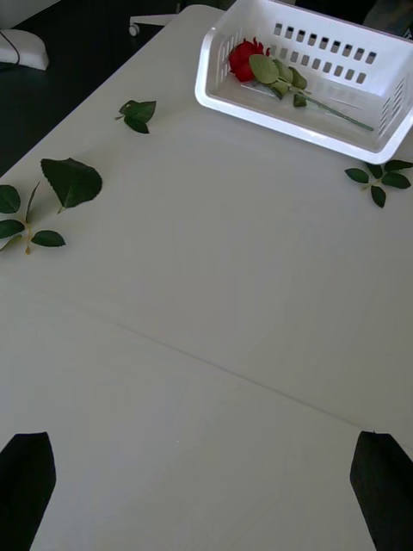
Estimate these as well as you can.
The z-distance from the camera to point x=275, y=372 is 0.40 m.
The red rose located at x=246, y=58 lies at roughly 0.65 m from the camera.
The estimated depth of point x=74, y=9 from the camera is 2.33 m.
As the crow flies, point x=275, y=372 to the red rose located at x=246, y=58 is 0.59 m.
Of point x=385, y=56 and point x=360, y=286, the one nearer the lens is point x=360, y=286.
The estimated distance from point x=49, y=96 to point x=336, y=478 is 2.13 m.
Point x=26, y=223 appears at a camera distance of 0.46 m.
